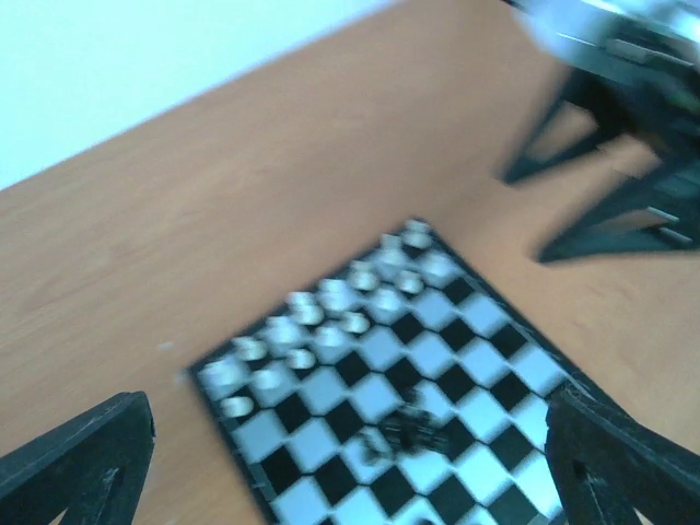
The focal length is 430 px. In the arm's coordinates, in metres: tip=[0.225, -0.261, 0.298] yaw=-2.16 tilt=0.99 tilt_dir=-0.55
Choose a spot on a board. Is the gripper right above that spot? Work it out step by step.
Board: pixel (302, 387)
Where the gripper would land: (371, 496)
Gap right in the picture ≈ -0.058 m
Gap up in the picture ≈ 0.084 m
Picture right, in the arm's axes = (cos(yaw), sin(yaw)) = (cos(-2.16), sin(-2.16)) = (-0.556, -0.831)
Picture up, in the arm's axes = (-sin(yaw), cos(yaw)) = (0.831, -0.556)
Move = gap right · picture right + gap up · picture up = -0.058 · (-0.556, -0.831) + 0.084 · (0.831, -0.556) = (0.102, 0.001) m
Target = tip + move = (0.225, -0.261) + (0.102, 0.001) = (0.327, -0.260) m
Length of the move = √(0.102² + 0.001²) = 0.102 m
Lined up (within 0.02 m)? 0.102 ≥ 0.02, so no
